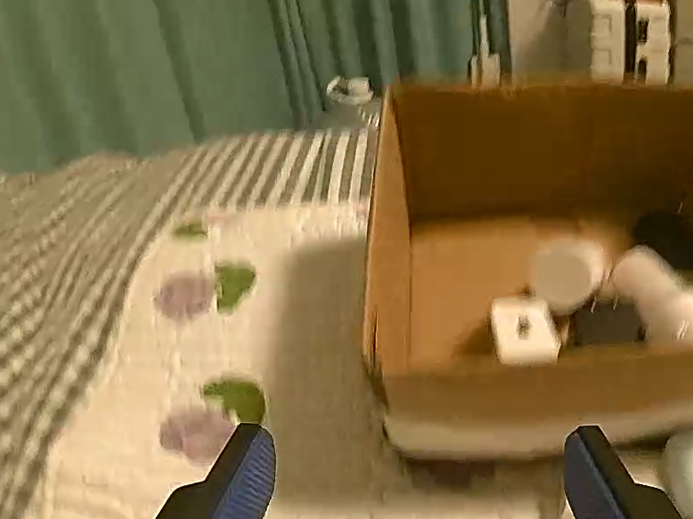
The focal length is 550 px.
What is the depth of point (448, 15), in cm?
194.8
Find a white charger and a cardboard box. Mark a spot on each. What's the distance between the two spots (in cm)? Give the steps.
White charger: pixel (523, 325), depth ≈ 26.7 cm
Cardboard box: pixel (488, 173), depth ≈ 35.5 cm
Gap across the image ≈ 9.6 cm
Depth gap = 35.5 - 26.7 = 8.8 cm
Total distance = √(gap across the image² + depth gap²) = √(9.6² + 8.8²) = 13.0 cm
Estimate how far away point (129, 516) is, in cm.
23.9
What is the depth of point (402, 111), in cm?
31.4
